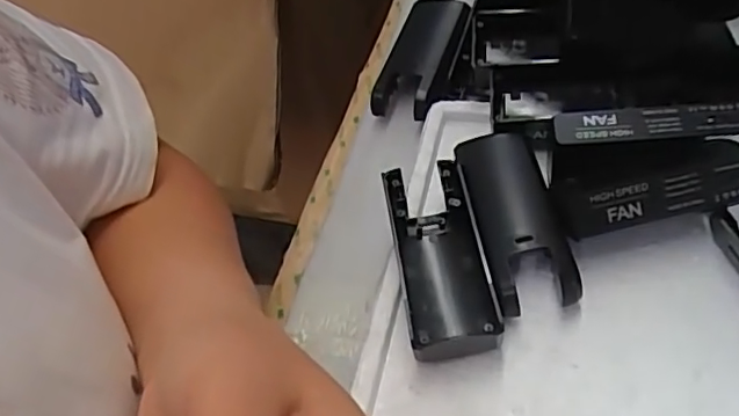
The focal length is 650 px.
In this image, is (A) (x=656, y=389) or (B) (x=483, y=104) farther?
(B) (x=483, y=104)

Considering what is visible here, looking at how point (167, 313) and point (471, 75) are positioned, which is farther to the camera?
point (471, 75)

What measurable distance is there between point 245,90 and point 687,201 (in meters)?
0.555

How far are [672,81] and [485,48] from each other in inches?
4.94

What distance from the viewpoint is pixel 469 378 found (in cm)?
30.9

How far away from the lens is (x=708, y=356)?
29.4 centimetres

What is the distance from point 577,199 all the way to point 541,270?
40 millimetres

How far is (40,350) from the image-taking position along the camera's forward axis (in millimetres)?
223

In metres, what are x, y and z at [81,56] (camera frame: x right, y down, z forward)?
(-0.137, -0.072, 0.323)

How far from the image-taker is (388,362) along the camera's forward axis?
1.040 feet

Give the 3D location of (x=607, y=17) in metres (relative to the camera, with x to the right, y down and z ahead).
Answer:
(0.150, -0.120, 0.407)

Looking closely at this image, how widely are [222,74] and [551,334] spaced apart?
56.7cm

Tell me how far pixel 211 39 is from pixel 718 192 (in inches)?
22.69

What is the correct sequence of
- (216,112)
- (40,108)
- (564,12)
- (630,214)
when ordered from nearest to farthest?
(40,108), (630,214), (564,12), (216,112)

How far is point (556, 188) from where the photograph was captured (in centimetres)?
33.5

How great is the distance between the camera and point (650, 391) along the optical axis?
0.290m

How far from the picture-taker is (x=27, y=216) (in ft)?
0.826

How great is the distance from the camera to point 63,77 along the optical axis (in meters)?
0.301

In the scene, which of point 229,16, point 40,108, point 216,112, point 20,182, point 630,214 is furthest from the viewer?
point 216,112

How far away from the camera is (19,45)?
285 mm

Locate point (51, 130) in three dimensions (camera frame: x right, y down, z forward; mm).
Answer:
(-133, -32, 284)

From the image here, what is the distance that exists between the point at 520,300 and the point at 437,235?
5.8 cm

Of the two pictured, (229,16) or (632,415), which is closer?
(632,415)
